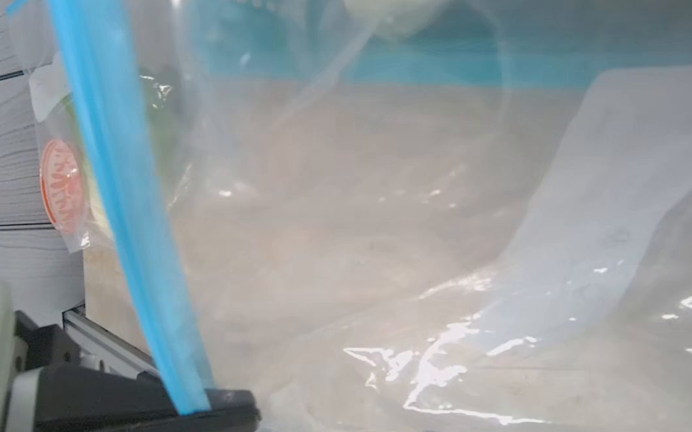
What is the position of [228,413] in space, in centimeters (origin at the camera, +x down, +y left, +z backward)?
(6.8, 4.5, -16.2)

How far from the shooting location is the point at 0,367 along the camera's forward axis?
0.297 feet

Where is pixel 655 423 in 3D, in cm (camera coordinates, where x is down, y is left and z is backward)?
(10.8, -17.2, -28.1)

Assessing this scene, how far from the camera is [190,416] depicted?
15.2cm

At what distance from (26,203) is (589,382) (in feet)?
2.174

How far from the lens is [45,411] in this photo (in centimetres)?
13.2

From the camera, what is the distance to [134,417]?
0.471 ft

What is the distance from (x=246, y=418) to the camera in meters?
0.167

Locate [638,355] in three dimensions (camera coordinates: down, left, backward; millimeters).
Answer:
(72, -160, -275)

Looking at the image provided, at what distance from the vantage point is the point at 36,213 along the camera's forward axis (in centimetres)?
57.5

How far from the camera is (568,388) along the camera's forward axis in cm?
29.4

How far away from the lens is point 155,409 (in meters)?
0.147

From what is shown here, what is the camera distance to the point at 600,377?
0.938 ft
